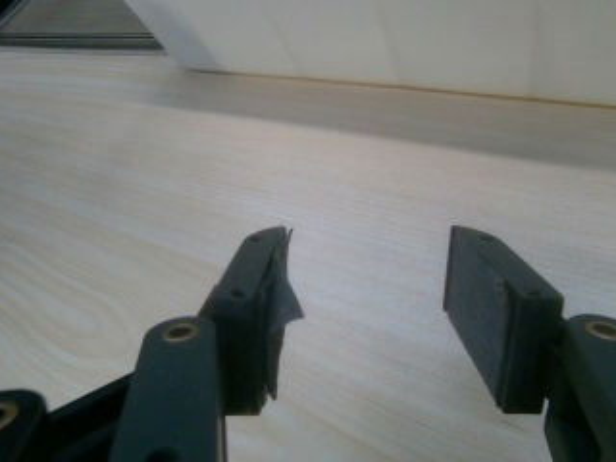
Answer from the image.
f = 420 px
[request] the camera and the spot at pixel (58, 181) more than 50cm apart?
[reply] No
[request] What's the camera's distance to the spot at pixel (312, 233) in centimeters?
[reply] 17.9
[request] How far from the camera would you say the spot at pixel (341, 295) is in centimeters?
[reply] 16.0
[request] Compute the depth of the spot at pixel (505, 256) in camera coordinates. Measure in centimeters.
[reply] 8.2
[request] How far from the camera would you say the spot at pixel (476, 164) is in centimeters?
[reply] 16.7
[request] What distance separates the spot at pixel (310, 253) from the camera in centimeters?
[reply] 17.5
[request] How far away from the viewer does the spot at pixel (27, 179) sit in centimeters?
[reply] 28.2
